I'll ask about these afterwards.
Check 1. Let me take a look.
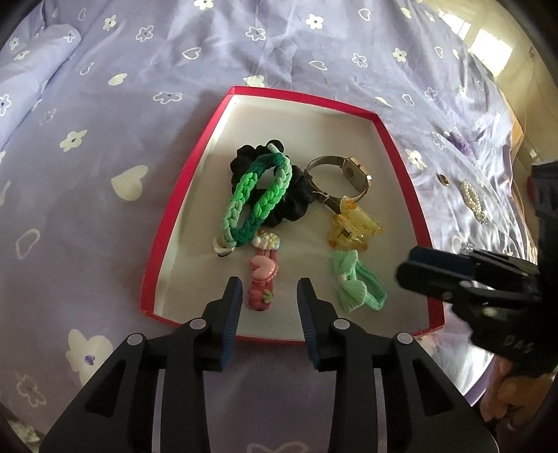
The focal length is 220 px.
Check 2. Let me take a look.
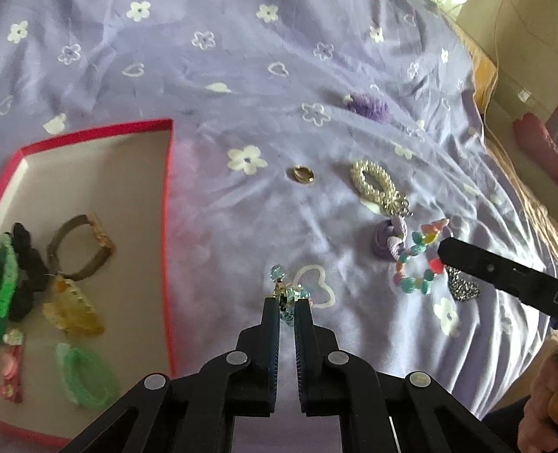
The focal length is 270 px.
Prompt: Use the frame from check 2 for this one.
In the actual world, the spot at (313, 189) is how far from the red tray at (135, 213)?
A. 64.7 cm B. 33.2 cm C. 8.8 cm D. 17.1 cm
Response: D.

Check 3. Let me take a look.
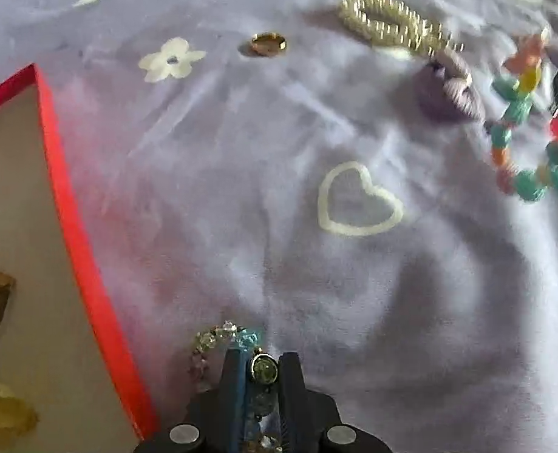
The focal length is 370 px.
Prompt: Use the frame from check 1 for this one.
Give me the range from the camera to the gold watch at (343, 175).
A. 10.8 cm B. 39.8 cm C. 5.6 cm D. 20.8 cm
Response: D.

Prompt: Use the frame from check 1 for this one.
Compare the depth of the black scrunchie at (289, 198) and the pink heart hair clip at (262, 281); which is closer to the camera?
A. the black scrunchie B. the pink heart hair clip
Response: B.

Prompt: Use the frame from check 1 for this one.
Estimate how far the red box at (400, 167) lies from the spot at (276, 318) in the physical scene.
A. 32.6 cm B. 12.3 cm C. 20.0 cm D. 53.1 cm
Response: C.

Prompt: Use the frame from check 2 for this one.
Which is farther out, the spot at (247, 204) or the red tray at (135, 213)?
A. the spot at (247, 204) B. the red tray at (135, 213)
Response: A.

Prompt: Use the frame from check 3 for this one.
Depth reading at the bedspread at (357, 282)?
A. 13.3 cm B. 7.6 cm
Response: A.

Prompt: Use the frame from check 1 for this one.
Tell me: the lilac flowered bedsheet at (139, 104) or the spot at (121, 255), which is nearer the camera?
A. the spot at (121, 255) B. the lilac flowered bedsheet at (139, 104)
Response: A.

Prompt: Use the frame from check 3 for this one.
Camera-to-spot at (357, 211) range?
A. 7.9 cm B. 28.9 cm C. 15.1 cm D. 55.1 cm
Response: C.

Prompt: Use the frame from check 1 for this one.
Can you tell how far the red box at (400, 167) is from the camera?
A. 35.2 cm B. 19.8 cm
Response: B.

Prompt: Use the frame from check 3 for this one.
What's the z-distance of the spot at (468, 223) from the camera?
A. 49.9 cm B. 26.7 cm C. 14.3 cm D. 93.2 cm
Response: C.

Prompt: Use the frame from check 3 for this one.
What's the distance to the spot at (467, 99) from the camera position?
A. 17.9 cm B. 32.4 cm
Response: A.

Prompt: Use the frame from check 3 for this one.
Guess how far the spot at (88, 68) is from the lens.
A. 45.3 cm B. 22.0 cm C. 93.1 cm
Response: B.

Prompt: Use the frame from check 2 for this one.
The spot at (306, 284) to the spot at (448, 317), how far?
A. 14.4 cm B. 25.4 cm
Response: A.

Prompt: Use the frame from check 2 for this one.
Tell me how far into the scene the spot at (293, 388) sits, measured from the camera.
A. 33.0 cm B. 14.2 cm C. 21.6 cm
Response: B.

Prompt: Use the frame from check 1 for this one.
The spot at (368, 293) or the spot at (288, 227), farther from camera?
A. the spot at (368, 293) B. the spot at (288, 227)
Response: B.

